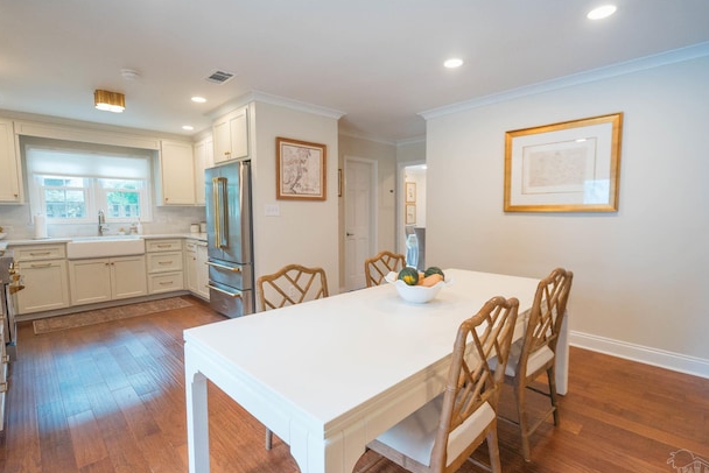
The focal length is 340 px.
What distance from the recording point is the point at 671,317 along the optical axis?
249 cm

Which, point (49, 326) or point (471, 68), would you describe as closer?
point (471, 68)

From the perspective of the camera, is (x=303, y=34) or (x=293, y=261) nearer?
(x=303, y=34)

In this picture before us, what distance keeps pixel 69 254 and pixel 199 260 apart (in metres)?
1.35

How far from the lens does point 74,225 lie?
444cm

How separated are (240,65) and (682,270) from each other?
11.9 ft

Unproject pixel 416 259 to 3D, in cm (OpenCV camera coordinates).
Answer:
(136, 50, 735)

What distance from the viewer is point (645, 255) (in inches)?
101

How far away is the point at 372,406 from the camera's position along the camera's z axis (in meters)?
0.83

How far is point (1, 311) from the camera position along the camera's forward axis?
241cm

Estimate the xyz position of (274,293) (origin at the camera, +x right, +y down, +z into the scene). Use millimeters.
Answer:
(-805, 573, 3423)

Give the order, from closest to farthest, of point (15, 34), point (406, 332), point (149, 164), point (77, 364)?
point (406, 332)
point (15, 34)
point (77, 364)
point (149, 164)

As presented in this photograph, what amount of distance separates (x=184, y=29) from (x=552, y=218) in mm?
3143

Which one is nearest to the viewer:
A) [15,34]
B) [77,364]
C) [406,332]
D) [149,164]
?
[406,332]

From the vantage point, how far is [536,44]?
2.28 m

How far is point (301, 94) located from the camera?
3289 mm

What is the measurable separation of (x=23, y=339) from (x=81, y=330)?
416 mm

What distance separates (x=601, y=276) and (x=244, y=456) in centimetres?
291

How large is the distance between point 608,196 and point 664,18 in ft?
3.99

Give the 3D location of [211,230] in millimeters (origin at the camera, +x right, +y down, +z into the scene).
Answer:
(-1575, -68, 3762)

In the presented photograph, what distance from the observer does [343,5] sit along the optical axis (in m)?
1.85

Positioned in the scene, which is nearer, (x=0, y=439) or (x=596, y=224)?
(x=0, y=439)

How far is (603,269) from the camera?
2.76 metres
